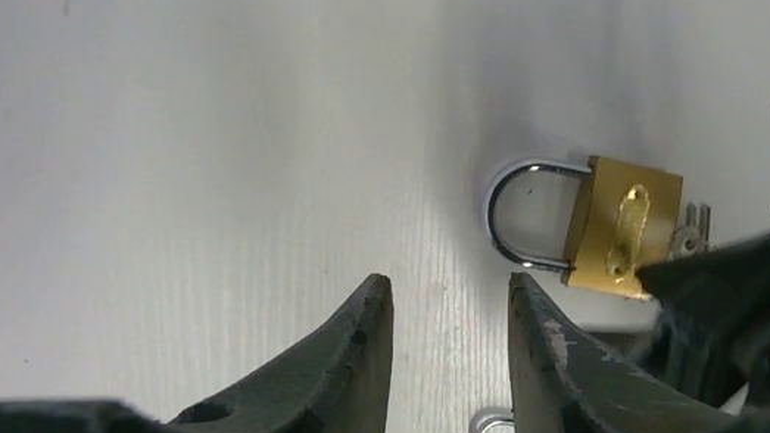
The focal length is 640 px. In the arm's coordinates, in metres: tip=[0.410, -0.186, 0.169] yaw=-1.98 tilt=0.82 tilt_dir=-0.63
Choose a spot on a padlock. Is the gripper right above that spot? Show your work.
Padlock: pixel (627, 205)
Going straight down, the gripper lands at: (377, 217)
Error right in the image ≈ 0.121 m
Error up in the image ≈ 0.005 m
Image right, in the arm's axes = (cos(yaw), sin(yaw)) = (cos(-1.98), sin(-1.98)) = (-0.398, -0.917)
Image up, in the arm's axes = (-sin(yaw), cos(yaw)) = (0.917, -0.398)
Move = error right × image right + error up × image up = 0.121 × (-0.398, -0.917) + 0.005 × (0.917, -0.398) = (-0.044, -0.113) m
New position = tip + move = (0.410, -0.186) + (-0.044, -0.113) = (0.366, -0.299) m
Length of the move = √((-0.044)² + (-0.113)²) = 0.121 m
Lined up (within 0.02 m)? 0.121 ≥ 0.02, so no
